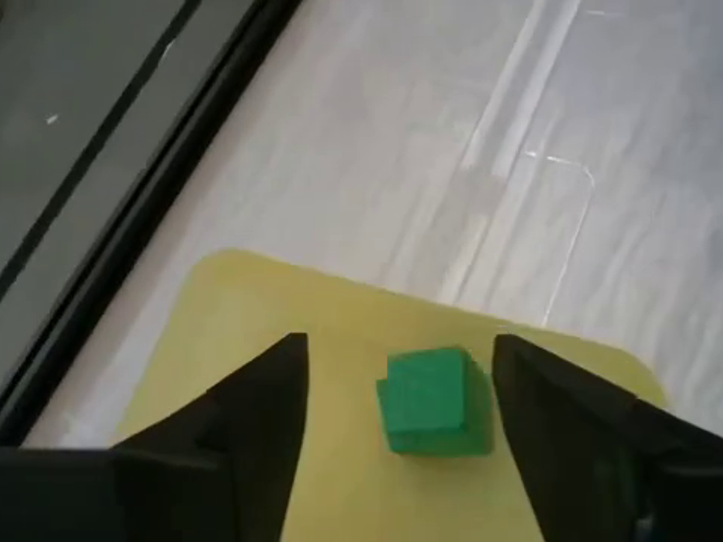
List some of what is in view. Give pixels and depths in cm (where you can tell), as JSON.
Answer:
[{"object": "tray", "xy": [279, 301], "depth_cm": 23.0}, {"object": "small green block", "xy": [431, 399]}]

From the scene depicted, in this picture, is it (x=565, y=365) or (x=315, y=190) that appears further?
(x=315, y=190)

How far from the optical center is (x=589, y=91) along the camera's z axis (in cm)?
27.9

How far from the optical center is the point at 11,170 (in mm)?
1626

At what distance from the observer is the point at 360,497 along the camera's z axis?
224mm

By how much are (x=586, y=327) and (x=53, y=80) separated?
2.100 meters

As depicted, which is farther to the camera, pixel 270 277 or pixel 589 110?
pixel 589 110

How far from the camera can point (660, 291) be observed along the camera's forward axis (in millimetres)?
229

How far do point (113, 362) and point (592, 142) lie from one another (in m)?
0.300

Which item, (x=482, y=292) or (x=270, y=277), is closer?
(x=270, y=277)

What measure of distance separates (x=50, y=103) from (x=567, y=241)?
1.995 meters

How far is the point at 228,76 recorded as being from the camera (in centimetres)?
33.2

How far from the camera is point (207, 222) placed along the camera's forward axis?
0.308 m

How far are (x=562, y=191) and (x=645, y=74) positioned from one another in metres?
0.086

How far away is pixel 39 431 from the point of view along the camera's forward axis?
0.922 feet

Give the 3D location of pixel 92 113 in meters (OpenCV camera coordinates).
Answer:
(-0.921, -0.539, 1.628)

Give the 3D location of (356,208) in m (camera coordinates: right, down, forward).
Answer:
(-0.003, -0.036, 0.286)

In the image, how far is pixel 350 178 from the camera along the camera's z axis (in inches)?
11.61
